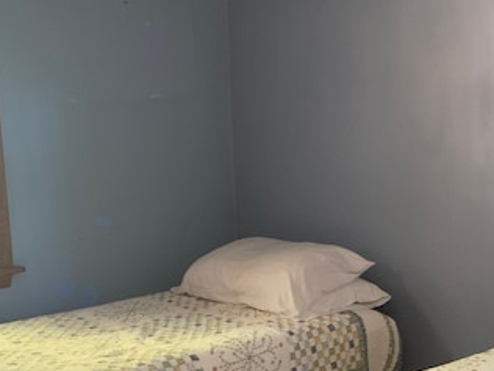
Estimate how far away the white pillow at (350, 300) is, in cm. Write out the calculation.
Edges: (301, 311), (390, 299)
Real span ≈ 32.5 cm
Apparent span = √((390 - 301)² + (311 - 299)²) = 90 px
Focal length ≈ 1000 px
Depth = focal length × real span / apparent span = 1000 × 32.5 / 90 = 361.1 cm
